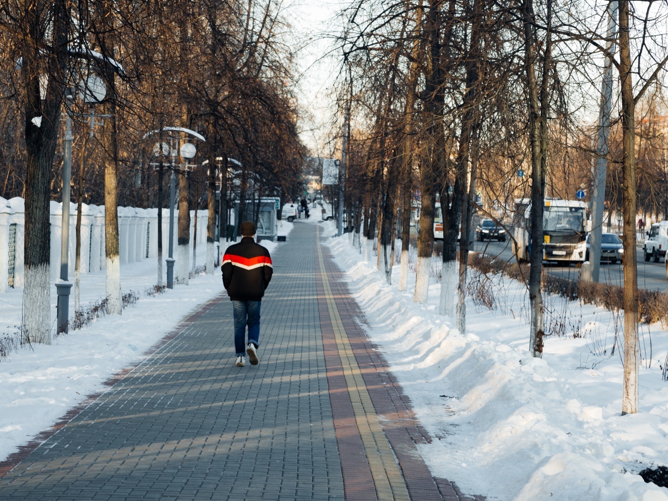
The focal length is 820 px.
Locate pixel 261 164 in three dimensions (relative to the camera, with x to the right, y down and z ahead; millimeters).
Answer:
(-2447, -2910, 27662)

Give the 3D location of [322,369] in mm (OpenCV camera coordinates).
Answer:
(-158, 1624, 11219)

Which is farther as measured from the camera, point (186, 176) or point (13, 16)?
point (186, 176)

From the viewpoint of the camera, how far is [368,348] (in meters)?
13.5

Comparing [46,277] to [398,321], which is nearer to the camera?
[46,277]

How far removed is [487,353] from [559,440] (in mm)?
3914

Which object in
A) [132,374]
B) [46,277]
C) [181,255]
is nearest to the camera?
[132,374]

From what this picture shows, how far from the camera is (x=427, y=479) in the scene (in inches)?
246

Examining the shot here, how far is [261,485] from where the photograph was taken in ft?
19.3

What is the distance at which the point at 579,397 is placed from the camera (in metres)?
9.55

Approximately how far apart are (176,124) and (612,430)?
2254 centimetres

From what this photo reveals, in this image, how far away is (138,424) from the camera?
769cm

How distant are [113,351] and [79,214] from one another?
11905 mm

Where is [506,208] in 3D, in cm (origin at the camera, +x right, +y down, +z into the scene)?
(239, -59, 1152)

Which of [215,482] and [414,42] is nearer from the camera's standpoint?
[215,482]

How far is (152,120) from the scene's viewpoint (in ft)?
54.4

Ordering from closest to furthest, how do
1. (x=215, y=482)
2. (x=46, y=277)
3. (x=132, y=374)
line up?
(x=215, y=482), (x=132, y=374), (x=46, y=277)

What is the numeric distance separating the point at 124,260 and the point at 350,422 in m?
30.2

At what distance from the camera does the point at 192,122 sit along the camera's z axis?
89.7ft

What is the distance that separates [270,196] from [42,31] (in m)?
50.6

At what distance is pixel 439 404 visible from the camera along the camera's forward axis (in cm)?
918

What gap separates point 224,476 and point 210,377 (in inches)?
169

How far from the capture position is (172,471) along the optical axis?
6.18 m
